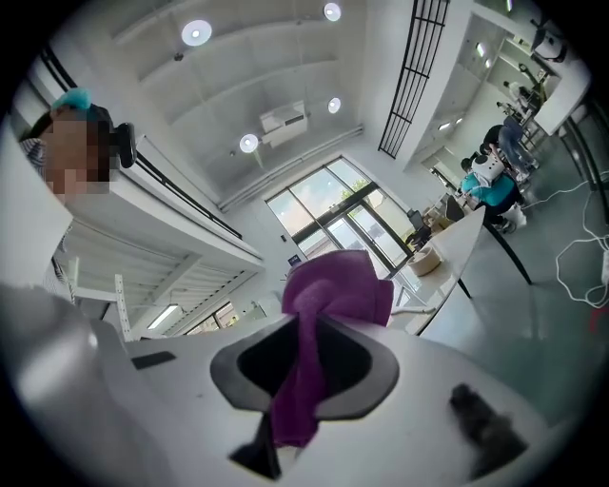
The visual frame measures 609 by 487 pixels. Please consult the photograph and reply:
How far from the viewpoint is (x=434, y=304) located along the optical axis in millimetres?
403

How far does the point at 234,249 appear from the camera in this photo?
260.2 cm

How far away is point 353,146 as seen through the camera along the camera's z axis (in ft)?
16.781

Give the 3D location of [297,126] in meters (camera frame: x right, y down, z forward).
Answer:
(-0.332, -3.751, 3.878)

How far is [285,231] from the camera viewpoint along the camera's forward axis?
13.706 feet

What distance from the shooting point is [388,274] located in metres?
3.827

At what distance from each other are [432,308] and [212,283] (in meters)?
4.130

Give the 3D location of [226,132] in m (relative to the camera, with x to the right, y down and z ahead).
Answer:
(-2.379, -3.266, 3.282)

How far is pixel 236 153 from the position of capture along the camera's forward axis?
4006 millimetres

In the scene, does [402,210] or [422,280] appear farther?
[402,210]

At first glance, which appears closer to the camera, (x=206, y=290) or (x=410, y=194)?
(x=206, y=290)

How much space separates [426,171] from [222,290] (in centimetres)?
833.3

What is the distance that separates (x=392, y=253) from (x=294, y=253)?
2.952 metres

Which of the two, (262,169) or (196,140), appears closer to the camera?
(196,140)

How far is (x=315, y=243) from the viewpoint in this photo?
4.311 meters

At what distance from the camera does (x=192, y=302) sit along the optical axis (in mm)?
3208

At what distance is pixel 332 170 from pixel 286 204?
2.333 m

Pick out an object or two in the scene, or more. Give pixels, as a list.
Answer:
- cloth [335,289]
